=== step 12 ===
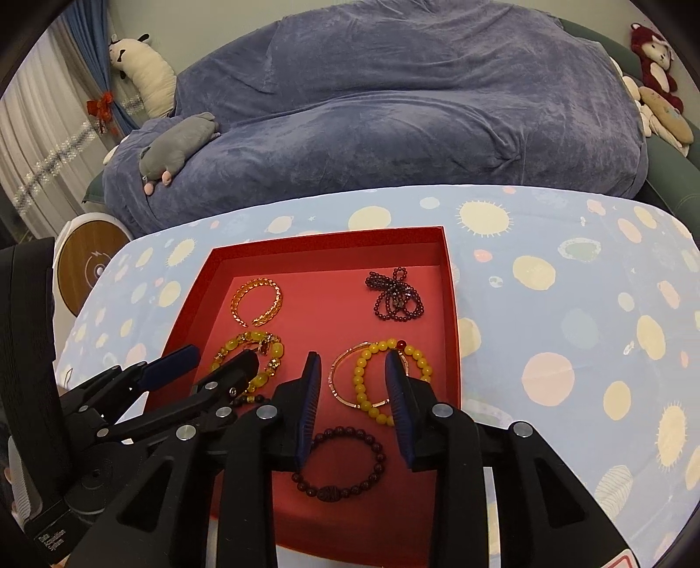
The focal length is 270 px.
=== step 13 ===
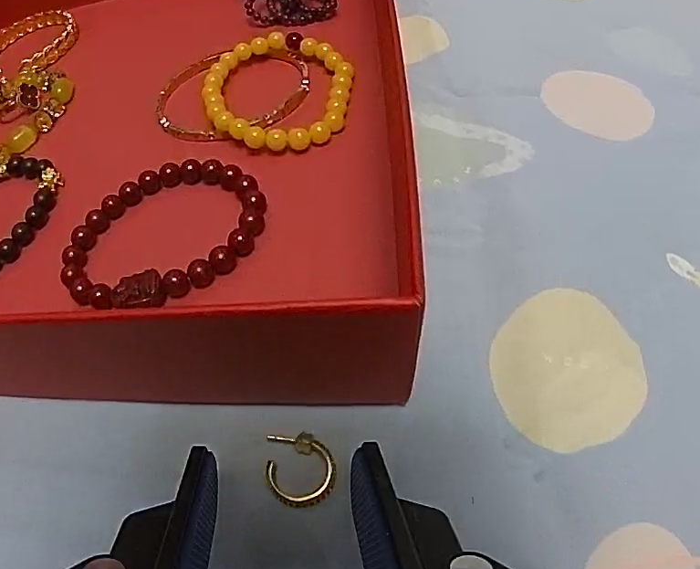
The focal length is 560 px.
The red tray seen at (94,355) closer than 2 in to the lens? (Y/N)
N

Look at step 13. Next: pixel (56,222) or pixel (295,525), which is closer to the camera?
pixel (295,525)

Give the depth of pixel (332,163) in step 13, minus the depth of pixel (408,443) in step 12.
4.5 in

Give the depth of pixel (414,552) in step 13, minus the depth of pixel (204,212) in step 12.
-30.0 in

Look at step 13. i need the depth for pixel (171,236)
6.9 in

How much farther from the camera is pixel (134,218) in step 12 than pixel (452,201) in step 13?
27.9 in

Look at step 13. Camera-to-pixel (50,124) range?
8.3 in

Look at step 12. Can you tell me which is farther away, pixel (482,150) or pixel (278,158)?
pixel (278,158)

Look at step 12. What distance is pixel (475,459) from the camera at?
2.2 in

